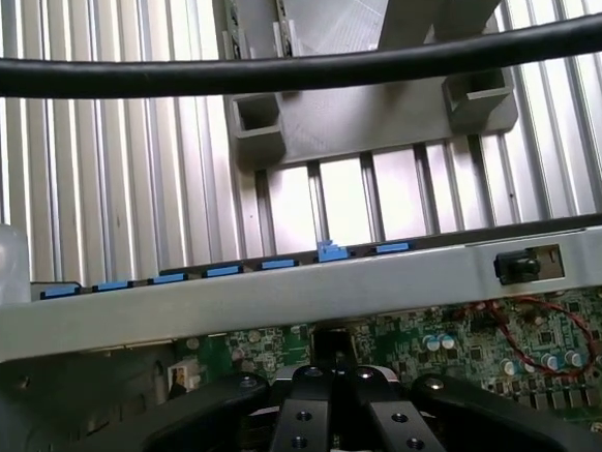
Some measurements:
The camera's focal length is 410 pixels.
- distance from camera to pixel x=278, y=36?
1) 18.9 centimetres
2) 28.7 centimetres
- 2
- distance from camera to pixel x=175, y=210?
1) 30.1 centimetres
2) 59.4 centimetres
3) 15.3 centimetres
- 1
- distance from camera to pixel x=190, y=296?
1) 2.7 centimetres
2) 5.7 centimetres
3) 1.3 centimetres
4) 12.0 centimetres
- 4
